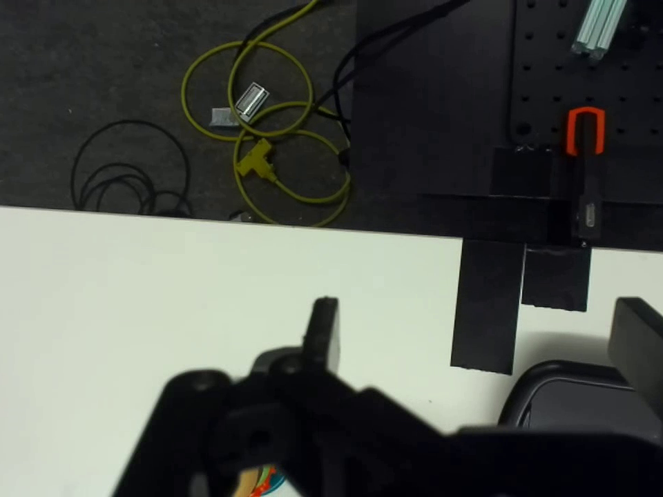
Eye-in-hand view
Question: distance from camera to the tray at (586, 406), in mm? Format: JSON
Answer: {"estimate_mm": 382}

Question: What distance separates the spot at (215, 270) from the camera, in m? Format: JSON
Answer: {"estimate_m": 0.471}

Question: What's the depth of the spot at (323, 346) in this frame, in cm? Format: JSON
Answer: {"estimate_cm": 12.7}

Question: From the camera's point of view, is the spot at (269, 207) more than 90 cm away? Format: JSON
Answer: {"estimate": true}

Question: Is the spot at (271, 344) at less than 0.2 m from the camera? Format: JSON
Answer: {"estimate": false}

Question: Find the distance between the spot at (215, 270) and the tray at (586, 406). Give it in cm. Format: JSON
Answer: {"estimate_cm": 33.3}

